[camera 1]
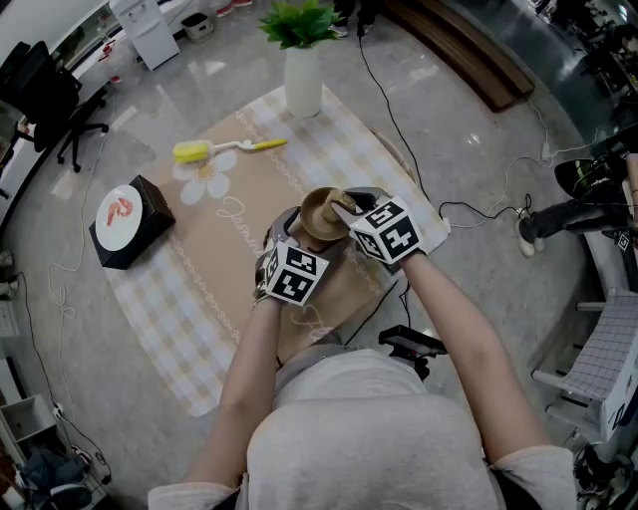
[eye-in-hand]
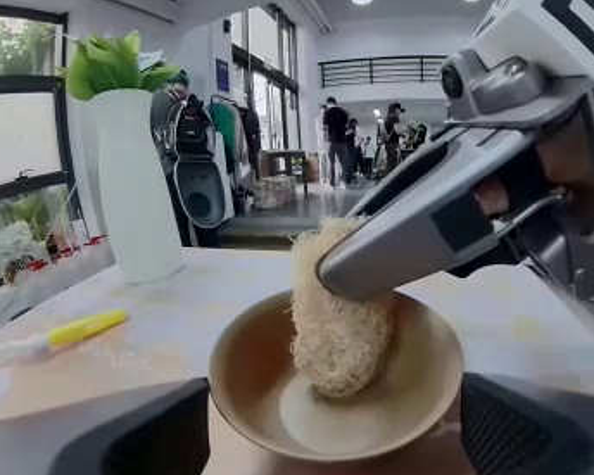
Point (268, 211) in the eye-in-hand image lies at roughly 11.5 feet from the camera.
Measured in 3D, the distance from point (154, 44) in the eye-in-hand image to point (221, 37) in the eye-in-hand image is 4.6 feet.
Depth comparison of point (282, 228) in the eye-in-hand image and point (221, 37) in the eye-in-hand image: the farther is point (221, 37) in the eye-in-hand image.
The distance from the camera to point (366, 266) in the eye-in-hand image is 0.4 feet.
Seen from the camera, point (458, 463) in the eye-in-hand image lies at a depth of 0.3 feet.
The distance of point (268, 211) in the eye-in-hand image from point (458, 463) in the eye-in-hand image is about 11.4 feet.
